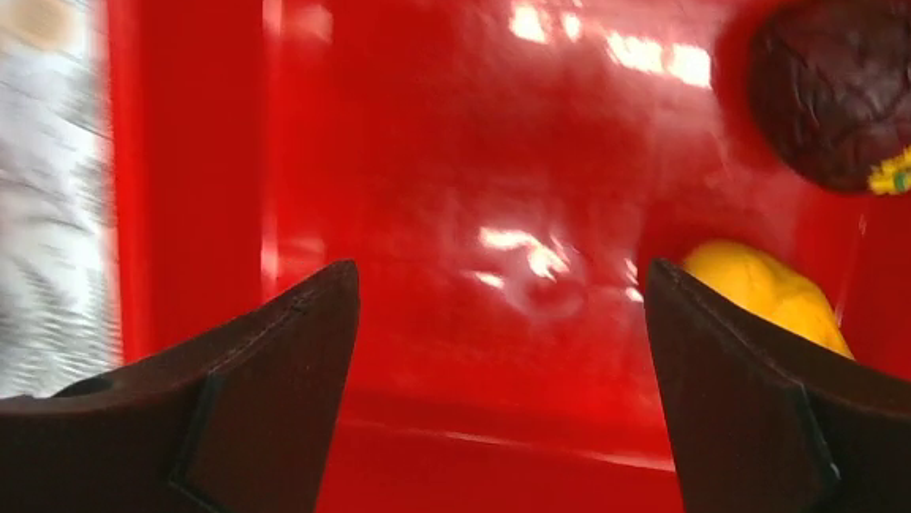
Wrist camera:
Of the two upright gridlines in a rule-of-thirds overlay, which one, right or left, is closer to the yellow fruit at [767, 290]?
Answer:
right
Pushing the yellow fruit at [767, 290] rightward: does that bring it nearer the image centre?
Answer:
no
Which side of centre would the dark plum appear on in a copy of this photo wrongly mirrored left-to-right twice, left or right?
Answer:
right
